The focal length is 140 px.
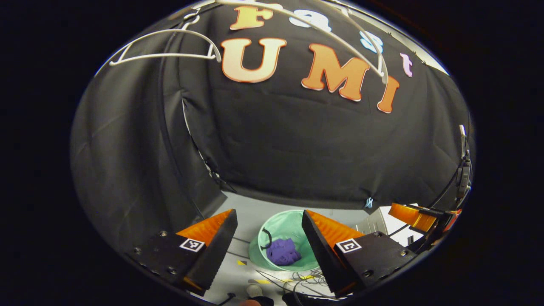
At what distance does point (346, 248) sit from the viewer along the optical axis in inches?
2.19

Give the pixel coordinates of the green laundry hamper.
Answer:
[293,221]

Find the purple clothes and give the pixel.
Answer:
(284, 251)

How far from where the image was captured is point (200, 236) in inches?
3.03
